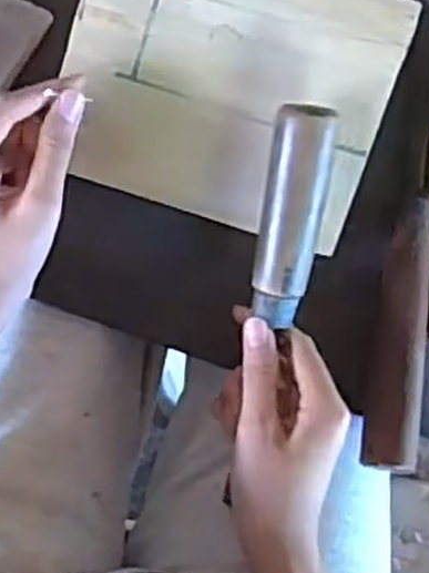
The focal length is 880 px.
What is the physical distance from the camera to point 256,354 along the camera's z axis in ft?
1.584

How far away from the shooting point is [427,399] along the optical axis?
0.527 metres

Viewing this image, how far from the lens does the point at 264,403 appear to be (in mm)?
469

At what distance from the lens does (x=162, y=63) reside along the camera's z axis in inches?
18.69

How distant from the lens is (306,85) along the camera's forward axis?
18.91 inches

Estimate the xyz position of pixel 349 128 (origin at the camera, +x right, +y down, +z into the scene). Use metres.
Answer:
(0.073, -0.086, 0.490)

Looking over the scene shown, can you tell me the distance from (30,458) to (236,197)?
0.611 ft

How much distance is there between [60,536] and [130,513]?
3.89 inches

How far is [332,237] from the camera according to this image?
0.517 m

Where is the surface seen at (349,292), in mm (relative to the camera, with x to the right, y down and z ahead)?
(81, 3, 541)

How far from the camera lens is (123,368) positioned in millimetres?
535

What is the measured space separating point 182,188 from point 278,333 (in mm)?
97

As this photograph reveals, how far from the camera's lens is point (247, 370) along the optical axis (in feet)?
1.583

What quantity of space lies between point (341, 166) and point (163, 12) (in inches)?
5.12

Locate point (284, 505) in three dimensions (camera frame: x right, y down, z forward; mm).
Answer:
(35, 112, 456)

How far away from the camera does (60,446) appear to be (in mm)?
497

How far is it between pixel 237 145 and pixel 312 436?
16.3 cm
